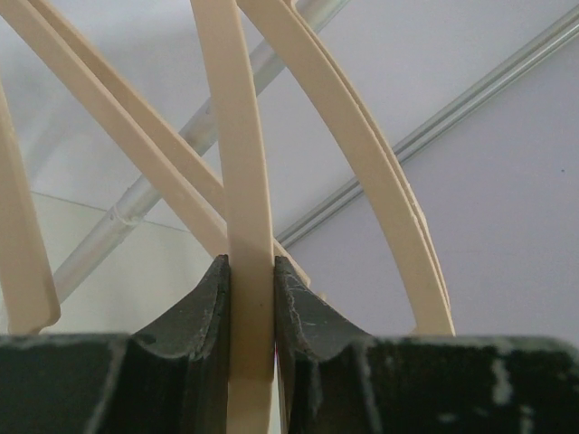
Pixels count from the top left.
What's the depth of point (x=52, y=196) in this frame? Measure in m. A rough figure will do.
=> ~0.55 m.
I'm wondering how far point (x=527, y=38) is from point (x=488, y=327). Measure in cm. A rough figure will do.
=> ~47 cm.
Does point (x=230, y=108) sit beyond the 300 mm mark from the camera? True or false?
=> False.
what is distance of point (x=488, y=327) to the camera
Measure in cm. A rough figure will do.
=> ~63 cm.
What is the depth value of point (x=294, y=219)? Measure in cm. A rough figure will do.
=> ~85 cm.
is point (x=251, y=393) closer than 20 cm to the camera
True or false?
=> True.
